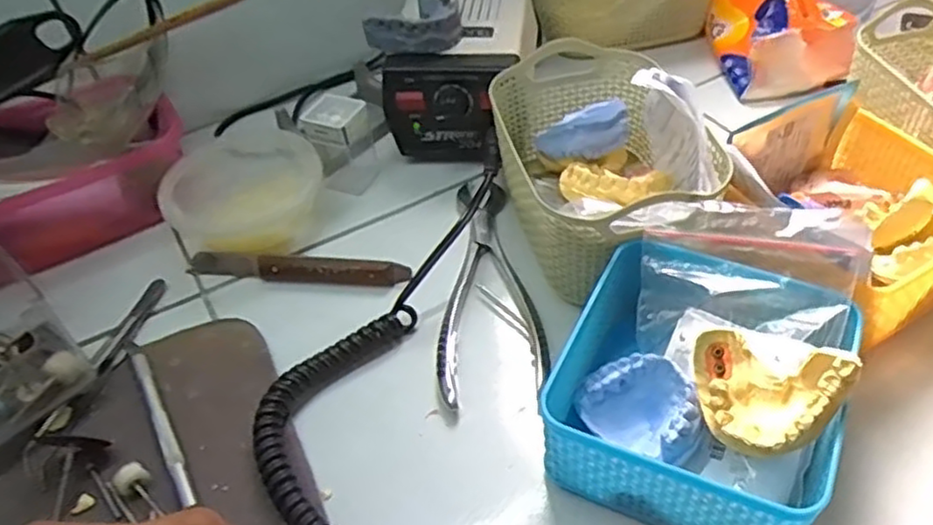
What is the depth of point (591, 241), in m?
0.406
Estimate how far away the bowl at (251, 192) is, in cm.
50.3
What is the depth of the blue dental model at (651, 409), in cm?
35.2
